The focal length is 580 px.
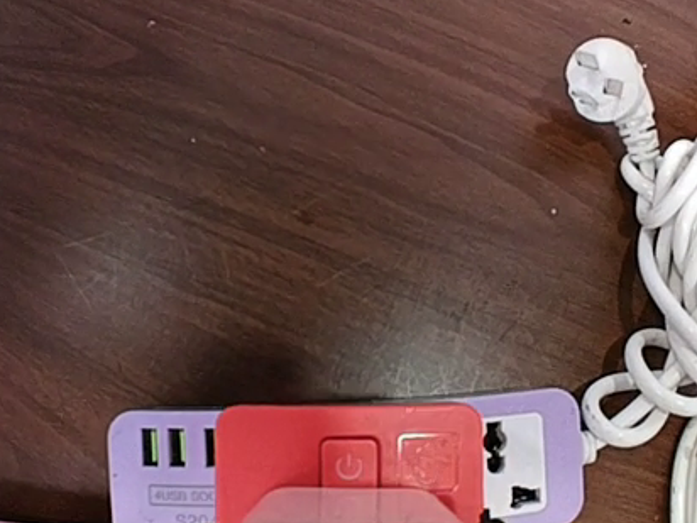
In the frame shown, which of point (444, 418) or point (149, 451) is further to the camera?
point (149, 451)

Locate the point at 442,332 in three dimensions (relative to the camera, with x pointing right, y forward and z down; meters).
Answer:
(0.037, 0.222, 0.028)

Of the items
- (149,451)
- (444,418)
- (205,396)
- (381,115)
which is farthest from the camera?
(381,115)

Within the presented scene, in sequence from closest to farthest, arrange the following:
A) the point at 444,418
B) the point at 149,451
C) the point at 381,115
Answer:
the point at 444,418 < the point at 149,451 < the point at 381,115

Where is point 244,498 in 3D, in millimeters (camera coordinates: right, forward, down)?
(-22, 115, 51)

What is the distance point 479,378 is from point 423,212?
0.232 ft

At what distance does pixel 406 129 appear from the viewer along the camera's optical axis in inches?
9.56

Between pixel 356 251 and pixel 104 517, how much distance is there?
15.1cm

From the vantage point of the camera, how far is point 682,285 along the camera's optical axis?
198 millimetres

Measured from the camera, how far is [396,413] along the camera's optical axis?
0.121 meters

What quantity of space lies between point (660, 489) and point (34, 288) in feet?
0.926

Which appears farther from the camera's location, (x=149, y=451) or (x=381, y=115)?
(x=381, y=115)

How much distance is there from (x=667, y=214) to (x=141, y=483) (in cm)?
21.6

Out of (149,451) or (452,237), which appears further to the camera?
(452,237)

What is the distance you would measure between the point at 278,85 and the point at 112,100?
79mm

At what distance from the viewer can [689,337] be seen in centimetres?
18.3

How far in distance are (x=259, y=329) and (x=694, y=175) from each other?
181 millimetres

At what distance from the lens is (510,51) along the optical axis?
0.253 meters

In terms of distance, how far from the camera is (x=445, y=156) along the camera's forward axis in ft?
0.787

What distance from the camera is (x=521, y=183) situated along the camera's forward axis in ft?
0.778

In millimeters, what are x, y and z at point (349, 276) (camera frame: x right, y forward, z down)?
(0, 227, 6)

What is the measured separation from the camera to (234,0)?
260 mm

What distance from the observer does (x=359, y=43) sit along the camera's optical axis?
9.98 inches
